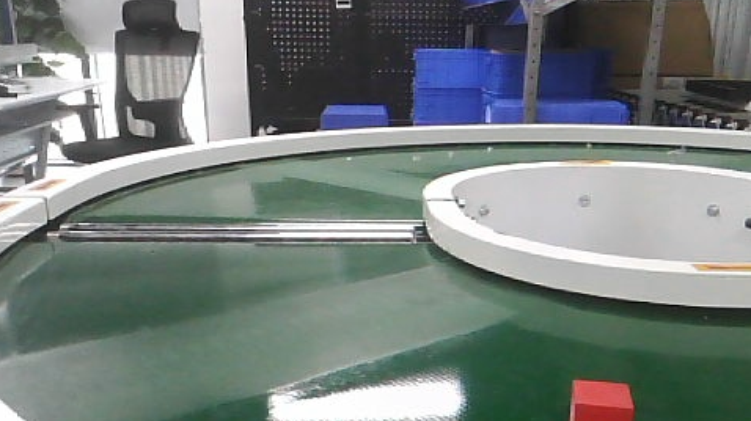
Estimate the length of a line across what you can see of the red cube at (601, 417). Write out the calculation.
Physical size ≈ 3.7 cm
Opposite edges: (570, 415), (632, 420)
Apparent size = √((632 - 570)² + (420 - 415)²) = 62 px
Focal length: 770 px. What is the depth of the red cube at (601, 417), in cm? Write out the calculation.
Depth = focal length · physical size / apparent size = 770 · 3.7 / 62 = 46.0 cm
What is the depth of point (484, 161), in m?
1.568
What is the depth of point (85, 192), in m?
1.119
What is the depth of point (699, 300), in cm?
71.9
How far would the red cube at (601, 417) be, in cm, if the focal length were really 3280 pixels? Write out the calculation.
Depth = focal length · physical size / apparent size = 3280 · 3.7 / 62 = 195.7 cm
